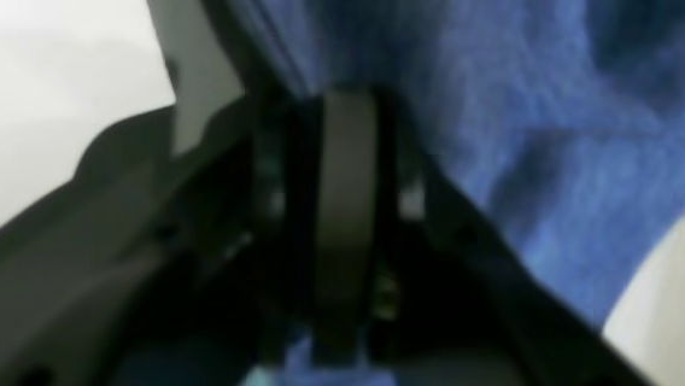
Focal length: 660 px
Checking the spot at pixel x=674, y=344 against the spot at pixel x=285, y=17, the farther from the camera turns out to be the spot at pixel x=674, y=344.
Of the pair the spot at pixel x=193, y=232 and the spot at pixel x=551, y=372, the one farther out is the spot at pixel x=193, y=232.
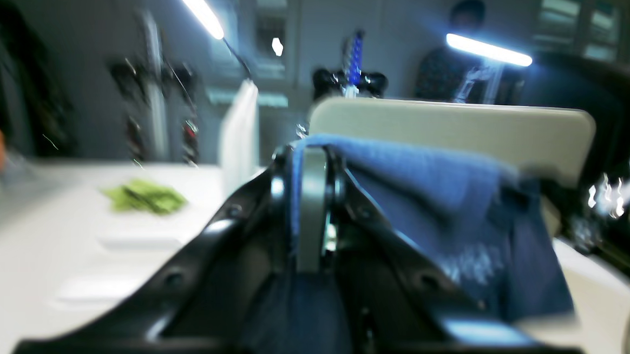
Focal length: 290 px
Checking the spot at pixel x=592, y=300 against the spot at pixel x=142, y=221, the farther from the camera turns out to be the spot at pixel x=142, y=221.
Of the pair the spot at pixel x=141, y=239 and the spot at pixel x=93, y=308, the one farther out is the spot at pixel x=141, y=239.
